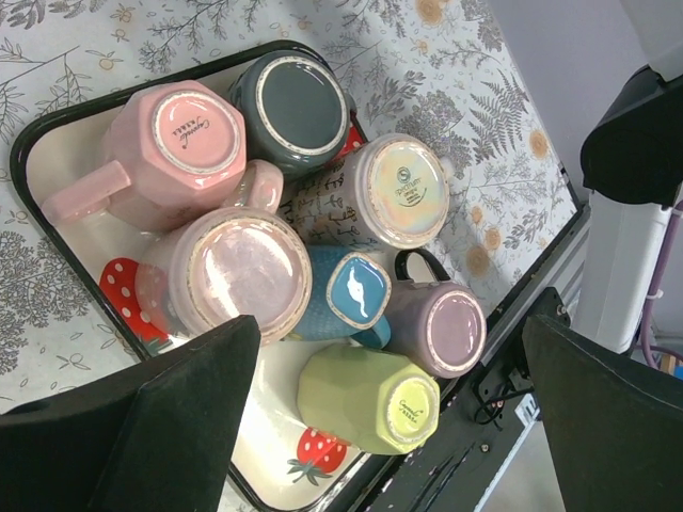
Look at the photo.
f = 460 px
Should I advise someone starting from the pink mug at column 170, row 173 to search to the right in the image for the blue mug at column 352, row 283?
Yes.
Moving from the pink mug at column 170, row 173 to the purple mug at column 433, row 312, does the horizontal pixel coordinate increase?
Yes.
In a camera frame with z pointing forward, is the z-offset from the pink mug at column 170, row 173 to the purple mug at column 433, row 312 negative or positive?
Positive.
If a hook dragged the tray at column 100, row 244 horizontally until it reached the nearer side edge of the picture, would it move left or right?
Left.
